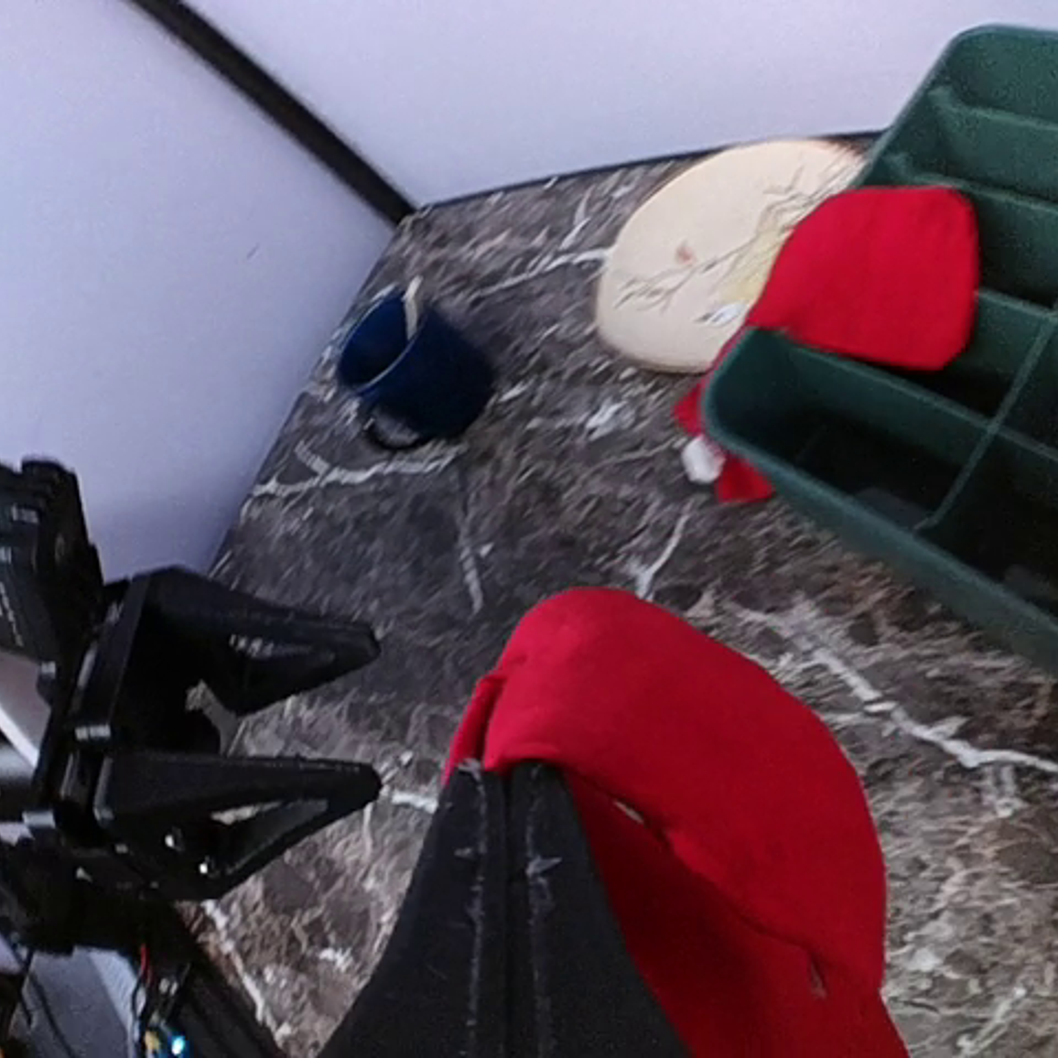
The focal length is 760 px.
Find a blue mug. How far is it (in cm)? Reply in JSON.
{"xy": [424, 380], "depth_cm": 50.8}
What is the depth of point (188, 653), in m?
0.245
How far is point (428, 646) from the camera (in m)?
0.474
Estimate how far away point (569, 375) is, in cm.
50.6
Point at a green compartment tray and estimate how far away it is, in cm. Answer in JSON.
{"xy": [1037, 479], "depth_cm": 24.1}
